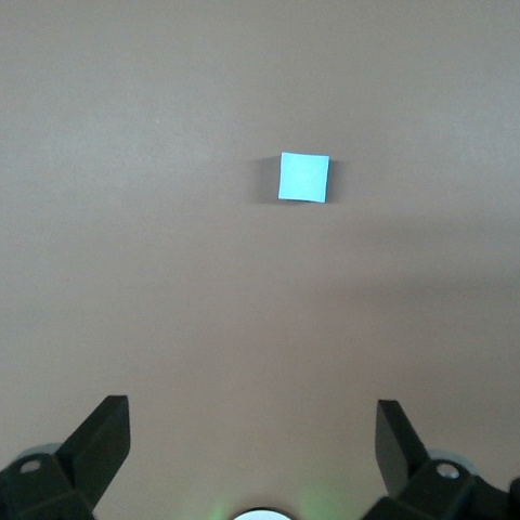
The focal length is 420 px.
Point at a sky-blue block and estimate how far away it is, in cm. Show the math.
Position in the image: (303, 172)
Endpoints: (280, 175), (326, 179)
Size in the image = sqrt((326 - 280)**2 + (179 - 175)**2) = 46 px
Physical size ~ 5.9 cm
Distance from the camera = focal length * physical size / size in the image = 420 * 5.9 / 46 = 53.9 cm
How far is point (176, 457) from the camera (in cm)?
69.1
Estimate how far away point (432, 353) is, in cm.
65.8
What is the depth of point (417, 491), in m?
0.098
